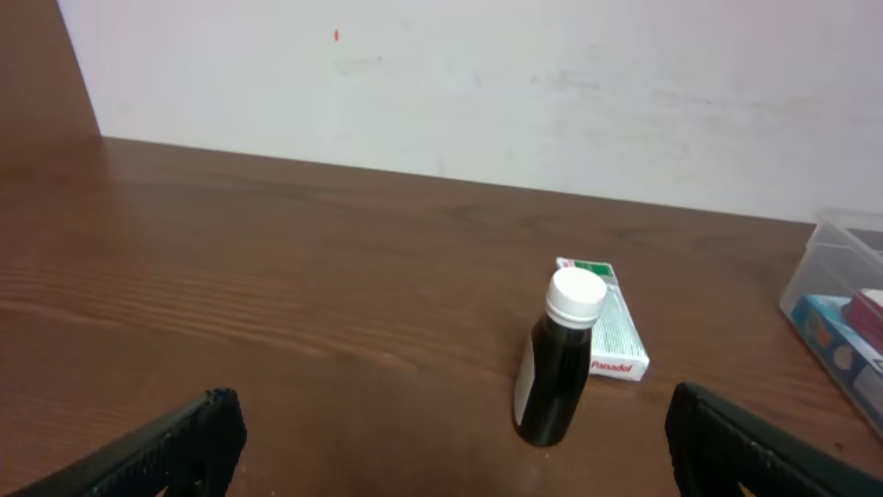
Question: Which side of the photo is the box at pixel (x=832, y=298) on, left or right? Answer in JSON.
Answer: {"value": "right"}

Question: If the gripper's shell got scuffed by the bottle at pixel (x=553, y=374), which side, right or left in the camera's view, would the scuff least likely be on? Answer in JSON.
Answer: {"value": "left"}

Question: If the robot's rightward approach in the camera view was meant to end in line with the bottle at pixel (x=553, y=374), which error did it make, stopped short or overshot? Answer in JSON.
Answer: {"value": "stopped short"}

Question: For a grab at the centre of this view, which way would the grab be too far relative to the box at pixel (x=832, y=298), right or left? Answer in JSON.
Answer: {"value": "left"}

